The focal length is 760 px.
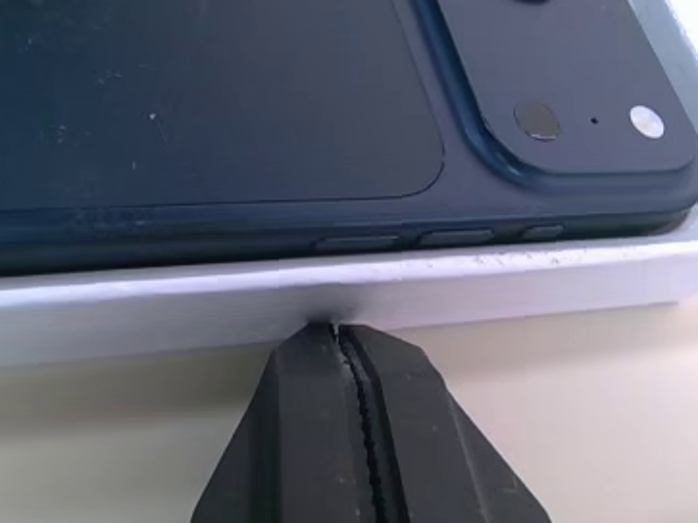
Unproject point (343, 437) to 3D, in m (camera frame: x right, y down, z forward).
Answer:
(-0.001, 0.016, 0.069)

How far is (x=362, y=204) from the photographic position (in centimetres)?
9.2

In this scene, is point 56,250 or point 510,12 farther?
point 510,12

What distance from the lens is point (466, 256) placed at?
9.9 centimetres

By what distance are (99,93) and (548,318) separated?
0.263ft

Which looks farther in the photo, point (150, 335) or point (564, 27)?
point (564, 27)

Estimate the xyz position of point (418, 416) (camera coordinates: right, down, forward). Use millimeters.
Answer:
(6, 14, 71)

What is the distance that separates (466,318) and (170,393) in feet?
0.150

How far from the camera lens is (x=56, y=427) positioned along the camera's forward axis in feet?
0.295

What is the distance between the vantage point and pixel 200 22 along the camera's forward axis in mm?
96

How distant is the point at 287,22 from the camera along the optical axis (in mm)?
103

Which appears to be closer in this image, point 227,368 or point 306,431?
point 306,431

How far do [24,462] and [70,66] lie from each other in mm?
47

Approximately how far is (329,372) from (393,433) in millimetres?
11

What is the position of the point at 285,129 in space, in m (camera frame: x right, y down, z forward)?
(-0.008, -0.016, 0.093)

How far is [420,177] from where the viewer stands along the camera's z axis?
3.85 inches

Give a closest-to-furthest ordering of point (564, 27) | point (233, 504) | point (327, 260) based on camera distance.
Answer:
point (233, 504) → point (327, 260) → point (564, 27)

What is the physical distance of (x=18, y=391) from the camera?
89 mm

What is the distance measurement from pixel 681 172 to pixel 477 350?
0.040 metres

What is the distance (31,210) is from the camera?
0.075 m

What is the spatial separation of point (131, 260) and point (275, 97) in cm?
2.8

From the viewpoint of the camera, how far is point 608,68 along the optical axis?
124 mm

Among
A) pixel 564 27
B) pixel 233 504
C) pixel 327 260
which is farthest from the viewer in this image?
pixel 564 27
